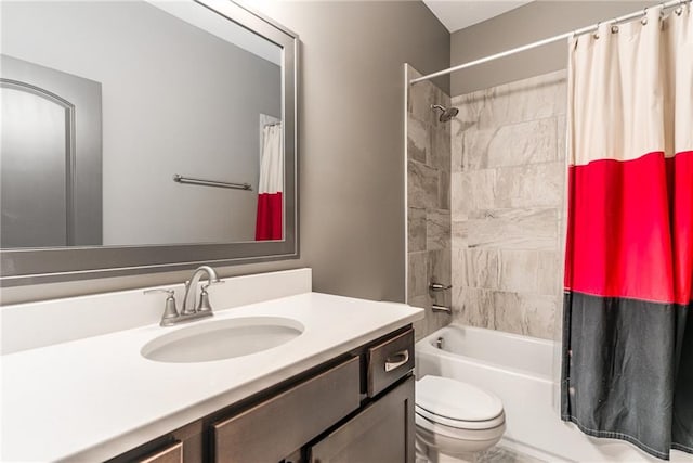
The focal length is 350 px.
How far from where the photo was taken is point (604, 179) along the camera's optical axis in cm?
145

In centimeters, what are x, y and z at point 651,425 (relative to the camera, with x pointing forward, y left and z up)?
(130, -114, -72)

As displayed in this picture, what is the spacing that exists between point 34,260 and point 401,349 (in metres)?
0.91

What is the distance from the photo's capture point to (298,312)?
105 cm

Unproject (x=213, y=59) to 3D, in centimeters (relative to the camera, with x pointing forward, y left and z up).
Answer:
(114, 43, 56)

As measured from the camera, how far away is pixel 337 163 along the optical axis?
1563 millimetres

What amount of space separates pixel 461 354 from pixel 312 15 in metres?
2.16

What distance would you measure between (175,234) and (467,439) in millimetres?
1270

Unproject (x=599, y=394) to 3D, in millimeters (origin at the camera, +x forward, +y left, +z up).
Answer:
(1416, -1029, -661)

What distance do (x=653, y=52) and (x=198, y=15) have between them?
1708 mm

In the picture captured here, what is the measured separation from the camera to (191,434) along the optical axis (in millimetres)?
511

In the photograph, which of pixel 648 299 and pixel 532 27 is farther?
pixel 532 27

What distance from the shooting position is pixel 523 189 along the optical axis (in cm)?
227

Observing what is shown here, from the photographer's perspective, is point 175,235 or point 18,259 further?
point 175,235

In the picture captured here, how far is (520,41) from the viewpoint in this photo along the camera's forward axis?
91.1 inches

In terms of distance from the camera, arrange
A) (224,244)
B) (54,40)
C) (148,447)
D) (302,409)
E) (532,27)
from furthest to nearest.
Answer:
(532,27), (224,244), (54,40), (302,409), (148,447)

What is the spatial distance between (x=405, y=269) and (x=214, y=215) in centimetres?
120

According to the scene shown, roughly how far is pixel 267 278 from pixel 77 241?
55 centimetres

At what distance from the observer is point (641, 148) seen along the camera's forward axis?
1372 millimetres

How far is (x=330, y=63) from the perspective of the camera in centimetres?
153

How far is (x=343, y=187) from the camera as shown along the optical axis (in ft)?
5.23

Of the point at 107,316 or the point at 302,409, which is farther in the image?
the point at 107,316

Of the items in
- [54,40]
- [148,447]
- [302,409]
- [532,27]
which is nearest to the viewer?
[148,447]
